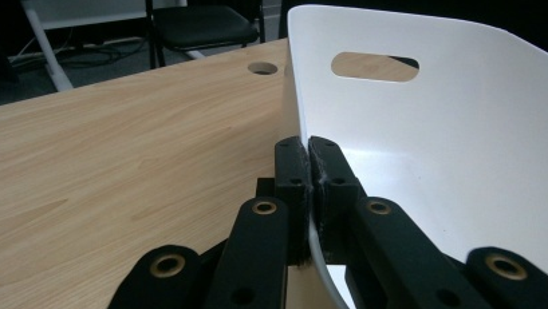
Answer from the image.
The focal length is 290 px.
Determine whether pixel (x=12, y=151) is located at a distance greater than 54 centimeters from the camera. No
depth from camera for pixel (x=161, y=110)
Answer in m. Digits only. 0.367
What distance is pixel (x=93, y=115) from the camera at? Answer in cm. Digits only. 34.8
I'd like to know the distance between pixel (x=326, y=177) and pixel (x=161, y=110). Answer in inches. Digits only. 13.1
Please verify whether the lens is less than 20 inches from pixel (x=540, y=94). Yes
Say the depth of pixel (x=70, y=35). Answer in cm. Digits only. 167.3
